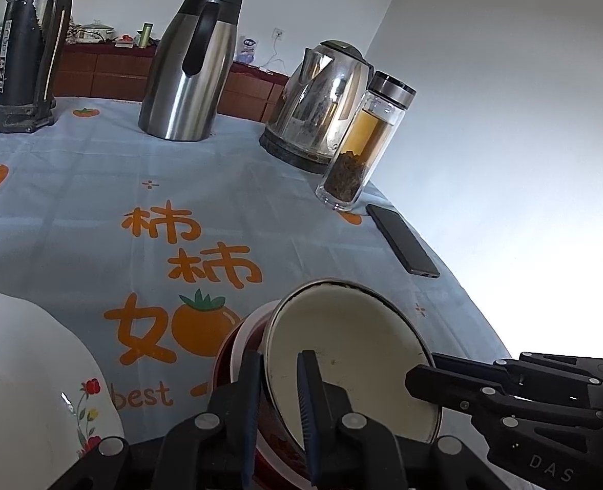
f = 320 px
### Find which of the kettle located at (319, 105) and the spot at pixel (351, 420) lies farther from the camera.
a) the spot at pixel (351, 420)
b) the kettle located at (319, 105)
b)

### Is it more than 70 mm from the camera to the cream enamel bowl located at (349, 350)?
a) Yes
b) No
a)

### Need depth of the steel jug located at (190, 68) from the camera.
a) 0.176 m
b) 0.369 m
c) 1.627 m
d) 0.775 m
b)

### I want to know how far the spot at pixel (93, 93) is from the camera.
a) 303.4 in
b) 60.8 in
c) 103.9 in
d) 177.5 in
b)

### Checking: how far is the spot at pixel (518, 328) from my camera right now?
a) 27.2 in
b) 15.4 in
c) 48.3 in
c)

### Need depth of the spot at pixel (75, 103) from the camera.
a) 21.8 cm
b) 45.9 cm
b)

